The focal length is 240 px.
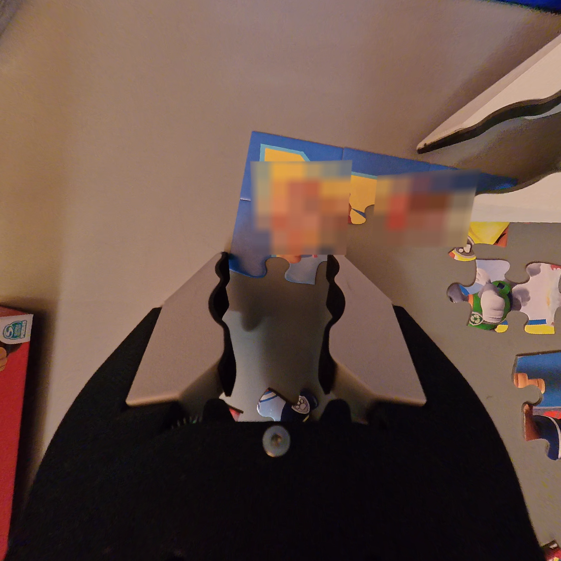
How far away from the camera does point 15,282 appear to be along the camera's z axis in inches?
5.93

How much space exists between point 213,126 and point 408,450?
0.589ft

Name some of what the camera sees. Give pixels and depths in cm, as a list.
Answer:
- grey table (121, 152): 14.8 cm
- red box (12, 394): 13.4 cm
- block (491, 303): 15.4 cm

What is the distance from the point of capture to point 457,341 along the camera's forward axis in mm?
155

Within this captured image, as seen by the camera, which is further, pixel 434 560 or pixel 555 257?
pixel 555 257

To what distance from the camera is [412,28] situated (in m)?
0.147

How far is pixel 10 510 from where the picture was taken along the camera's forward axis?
5.66 inches

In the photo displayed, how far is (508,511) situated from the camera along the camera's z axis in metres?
0.044

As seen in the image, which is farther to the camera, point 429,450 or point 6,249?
point 6,249

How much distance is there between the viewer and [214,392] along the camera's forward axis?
2.74 inches

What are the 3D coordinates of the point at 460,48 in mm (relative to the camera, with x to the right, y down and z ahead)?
(113, -145, 148)

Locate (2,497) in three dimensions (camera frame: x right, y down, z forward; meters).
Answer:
(-0.163, 0.128, 0.138)

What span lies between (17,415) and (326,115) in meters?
0.260

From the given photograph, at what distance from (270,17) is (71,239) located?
187 millimetres

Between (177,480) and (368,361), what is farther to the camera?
(368,361)

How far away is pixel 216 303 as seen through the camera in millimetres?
97

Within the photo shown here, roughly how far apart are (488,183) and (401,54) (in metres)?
0.098

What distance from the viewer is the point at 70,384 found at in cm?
15.4
